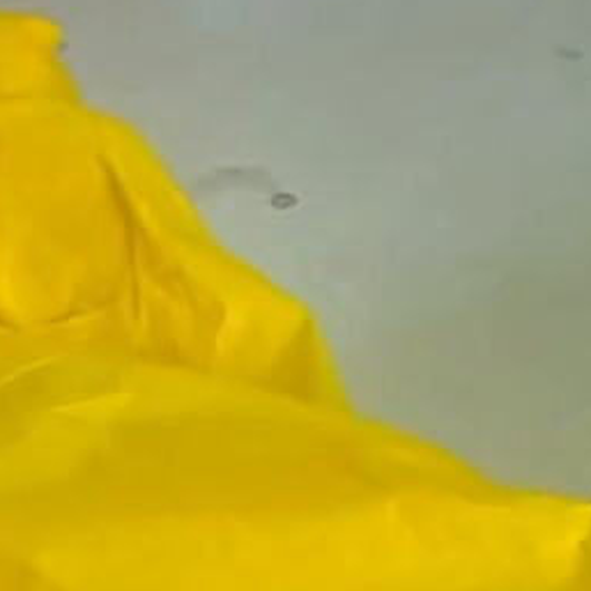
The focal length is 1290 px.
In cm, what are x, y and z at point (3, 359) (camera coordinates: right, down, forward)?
(-11.9, 2.6, 52.2)

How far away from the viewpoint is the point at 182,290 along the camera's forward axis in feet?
1.90

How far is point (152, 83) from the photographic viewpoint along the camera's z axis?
1.01 meters

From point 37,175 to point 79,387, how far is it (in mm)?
133

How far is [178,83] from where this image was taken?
1028 millimetres

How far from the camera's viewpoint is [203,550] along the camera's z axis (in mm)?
407

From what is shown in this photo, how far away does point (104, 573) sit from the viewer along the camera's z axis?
40.5 centimetres

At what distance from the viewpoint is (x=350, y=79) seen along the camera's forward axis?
1117 millimetres

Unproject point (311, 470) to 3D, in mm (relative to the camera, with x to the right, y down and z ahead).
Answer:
(5, 60, 449)

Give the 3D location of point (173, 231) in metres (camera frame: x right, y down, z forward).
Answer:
(-0.057, -0.030, 0.603)

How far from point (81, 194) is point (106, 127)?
35 millimetres

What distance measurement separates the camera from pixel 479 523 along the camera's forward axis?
413 mm

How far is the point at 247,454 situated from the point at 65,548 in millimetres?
80

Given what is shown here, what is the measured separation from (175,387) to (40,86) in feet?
0.60

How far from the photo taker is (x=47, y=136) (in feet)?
1.97

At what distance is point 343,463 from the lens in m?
0.45

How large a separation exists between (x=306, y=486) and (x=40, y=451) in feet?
0.34
